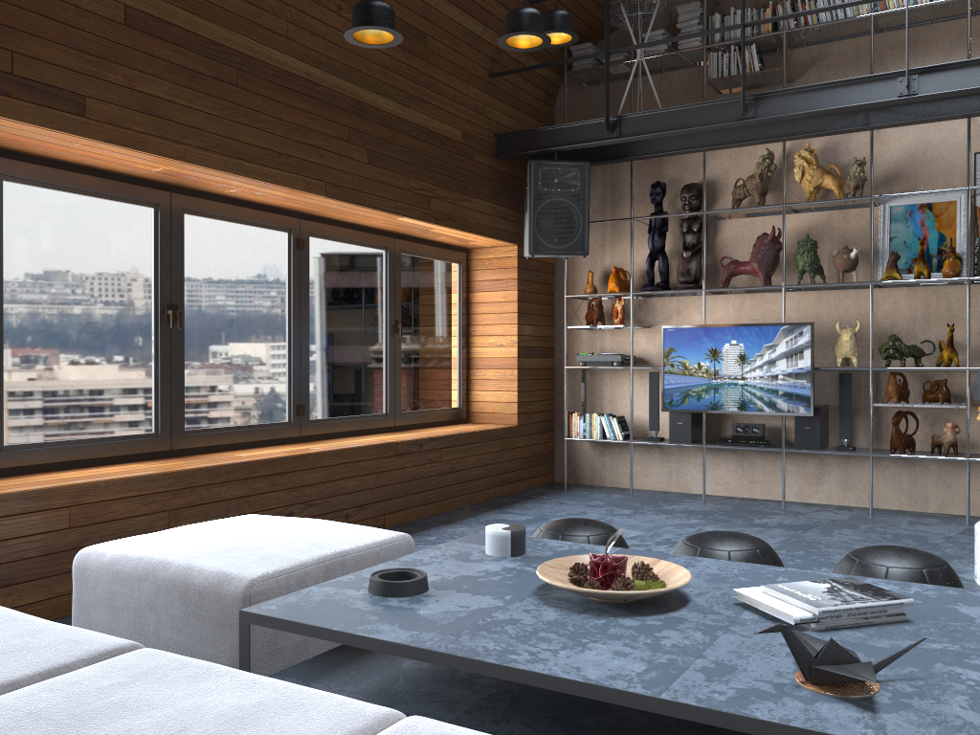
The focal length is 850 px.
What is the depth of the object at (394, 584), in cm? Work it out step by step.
Endpoints: (368, 584), (428, 581)
Real span: about 15.8 cm
Span in the image = sqrt((428 - 368)^2 + (584 - 581)^2) = 60 px
Depth = focal length * real span / span in the image = 850 * 15.8 / 60 = 223.8 cm
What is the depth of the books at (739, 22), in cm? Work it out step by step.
Endpoints: (739, 8), (740, 41)
Real span: about 23.9 cm
Span in the image = sqrt((740 - 739)^2 + (41 - 8)^2) = 33 px
Depth = focal length * real span / span in the image = 850 * 23.9 / 33 = 615.6 cm
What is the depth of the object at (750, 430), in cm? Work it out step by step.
Endpoints: (731, 430), (764, 431)
Real span: about 24.1 cm
Span in the image = sqrt((764 - 731)^2 + (431 - 430)^2) = 33 px
Depth = focal length * real span / span in the image = 850 * 24.1 / 33 = 620.8 cm
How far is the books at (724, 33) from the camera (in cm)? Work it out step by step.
Endpoints: (723, 15), (723, 40)
Real span: about 18.8 cm
Span in the image = 40 - 15 = 25 px
Depth = focal length * real span / span in the image = 850 * 18.8 / 25 = 639.2 cm
